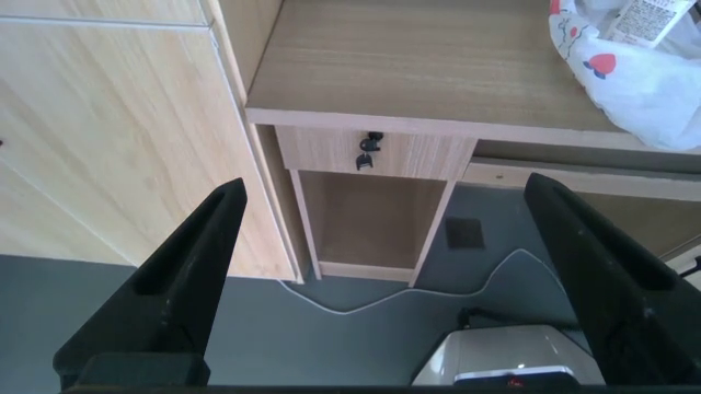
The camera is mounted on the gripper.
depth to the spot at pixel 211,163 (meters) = 0.590
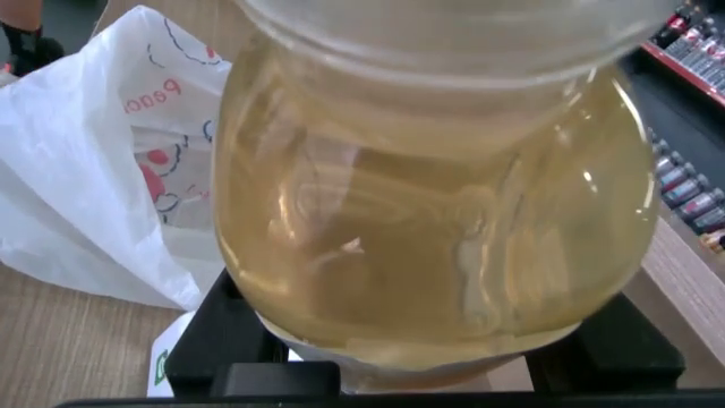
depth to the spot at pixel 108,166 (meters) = 0.237
